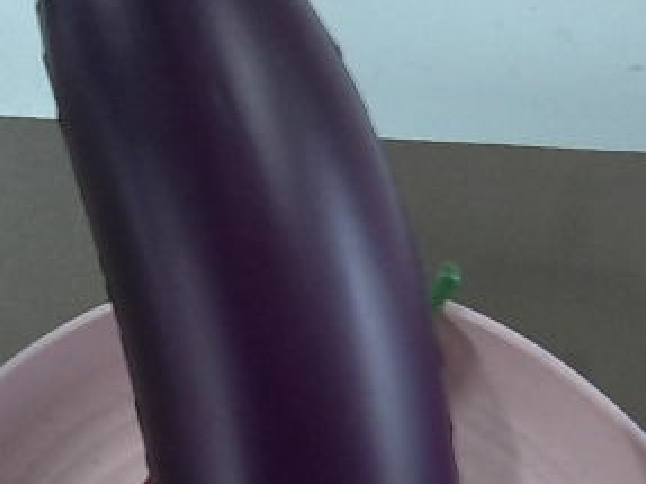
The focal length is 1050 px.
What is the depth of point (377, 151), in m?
0.11
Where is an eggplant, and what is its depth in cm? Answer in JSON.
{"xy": [248, 226], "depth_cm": 10.3}
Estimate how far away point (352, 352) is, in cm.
10.3
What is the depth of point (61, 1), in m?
0.11
